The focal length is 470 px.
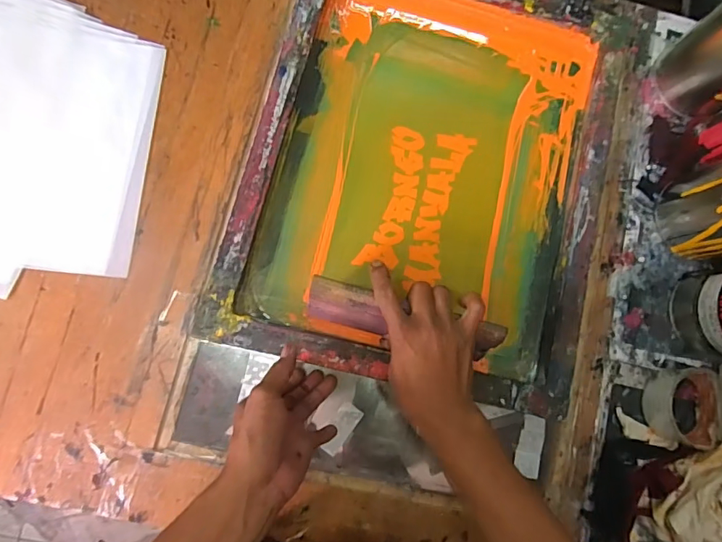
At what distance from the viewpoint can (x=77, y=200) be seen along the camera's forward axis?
1.739 ft

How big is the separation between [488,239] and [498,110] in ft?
0.54

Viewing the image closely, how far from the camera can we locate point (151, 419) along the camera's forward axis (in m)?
0.51

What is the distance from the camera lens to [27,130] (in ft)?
1.74

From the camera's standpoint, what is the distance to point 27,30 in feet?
1.77

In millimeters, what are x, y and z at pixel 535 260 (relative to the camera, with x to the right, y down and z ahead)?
(211, -13, 550)

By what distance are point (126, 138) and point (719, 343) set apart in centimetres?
69.7

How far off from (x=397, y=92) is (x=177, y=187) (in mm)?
281

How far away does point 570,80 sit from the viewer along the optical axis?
580mm

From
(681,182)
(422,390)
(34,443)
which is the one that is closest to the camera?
(422,390)

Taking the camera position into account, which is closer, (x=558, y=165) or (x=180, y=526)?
(x=180, y=526)

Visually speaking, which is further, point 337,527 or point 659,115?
point 659,115

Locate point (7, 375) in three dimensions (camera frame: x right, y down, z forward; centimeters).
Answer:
(-35.7, 10.6, 50.4)

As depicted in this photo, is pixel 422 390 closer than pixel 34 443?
Yes

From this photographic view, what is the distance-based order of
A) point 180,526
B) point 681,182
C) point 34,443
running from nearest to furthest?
1. point 180,526
2. point 34,443
3. point 681,182

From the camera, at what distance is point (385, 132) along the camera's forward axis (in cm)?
56.4

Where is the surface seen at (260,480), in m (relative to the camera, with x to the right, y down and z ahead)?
(-0.075, 0.160, 0.366)

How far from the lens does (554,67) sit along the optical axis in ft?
1.90

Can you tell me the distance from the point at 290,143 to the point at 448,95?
203 millimetres

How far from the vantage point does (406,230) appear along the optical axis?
21.56 inches

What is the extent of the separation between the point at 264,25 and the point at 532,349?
0.50 metres

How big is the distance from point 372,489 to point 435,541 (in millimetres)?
88

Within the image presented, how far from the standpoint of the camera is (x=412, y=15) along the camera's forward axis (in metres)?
0.58
